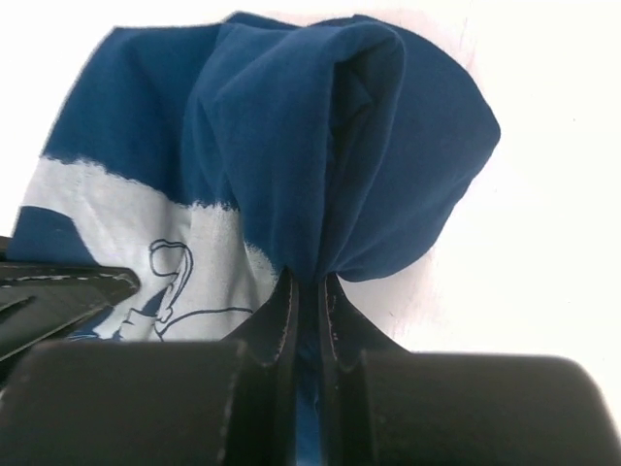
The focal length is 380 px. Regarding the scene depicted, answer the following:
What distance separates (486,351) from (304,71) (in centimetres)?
21.6

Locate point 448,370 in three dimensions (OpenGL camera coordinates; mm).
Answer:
(11, -11, -31)

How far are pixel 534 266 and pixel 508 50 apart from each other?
0.450 feet

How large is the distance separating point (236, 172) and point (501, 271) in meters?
0.190

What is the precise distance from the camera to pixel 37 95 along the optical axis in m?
0.308

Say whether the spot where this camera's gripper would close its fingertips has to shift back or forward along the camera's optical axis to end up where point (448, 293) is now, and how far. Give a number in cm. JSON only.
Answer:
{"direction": "forward", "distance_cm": 9.8}

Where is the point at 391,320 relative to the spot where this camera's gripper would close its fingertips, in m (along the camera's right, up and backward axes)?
(0.054, -0.039, -0.106)

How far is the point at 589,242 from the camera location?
0.229 m

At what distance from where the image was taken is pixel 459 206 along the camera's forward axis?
0.800 ft

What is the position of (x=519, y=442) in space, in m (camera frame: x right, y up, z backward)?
(0.015, -0.015, -0.027)

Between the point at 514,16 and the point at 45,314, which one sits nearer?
the point at 45,314

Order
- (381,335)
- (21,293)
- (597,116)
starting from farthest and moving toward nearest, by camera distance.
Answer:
(597,116) → (21,293) → (381,335)

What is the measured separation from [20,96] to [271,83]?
1.035ft

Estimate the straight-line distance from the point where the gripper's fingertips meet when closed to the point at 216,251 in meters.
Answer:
0.041

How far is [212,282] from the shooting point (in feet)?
0.505

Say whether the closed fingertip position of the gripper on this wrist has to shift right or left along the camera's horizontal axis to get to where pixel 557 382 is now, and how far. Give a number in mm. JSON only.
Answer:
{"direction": "right", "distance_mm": 21}

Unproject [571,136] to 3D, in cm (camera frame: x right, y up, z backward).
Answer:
(15.8, 6.2, -22.8)

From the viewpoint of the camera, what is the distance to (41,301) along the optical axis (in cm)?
15.0

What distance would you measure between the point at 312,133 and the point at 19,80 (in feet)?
1.099

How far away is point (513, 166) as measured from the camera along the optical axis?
0.236 m

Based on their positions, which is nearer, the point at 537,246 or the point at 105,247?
the point at 105,247

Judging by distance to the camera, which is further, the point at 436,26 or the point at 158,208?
the point at 436,26

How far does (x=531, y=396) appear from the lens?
29 mm

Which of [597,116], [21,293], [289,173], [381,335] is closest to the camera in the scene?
[381,335]

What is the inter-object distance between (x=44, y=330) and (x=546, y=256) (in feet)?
0.893

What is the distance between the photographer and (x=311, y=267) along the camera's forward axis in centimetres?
12.2

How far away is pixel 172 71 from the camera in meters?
0.171
